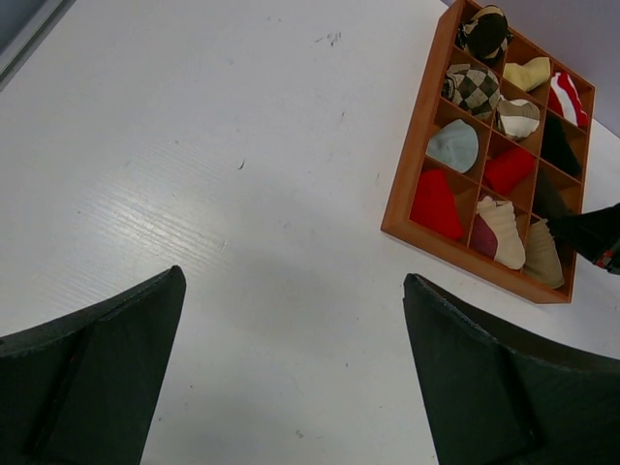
(1) How much distance separates the camera from the spot at (139, 28)?
Solution: 39.8 centimetres
(2) In this picture, how far from the camera is the spot at (563, 171)?
Solution: 51.8 centimetres
(3) Estimate the distance that separates the spot at (139, 28) and the spot at (563, 171).
Solution: 56.0 centimetres
(4) What's the camera depth reading for the spot at (333, 202)?
Solution: 43.8 centimetres
(5) how far the spot at (258, 279) from the spot at (112, 383)
Solution: 29.7 centimetres
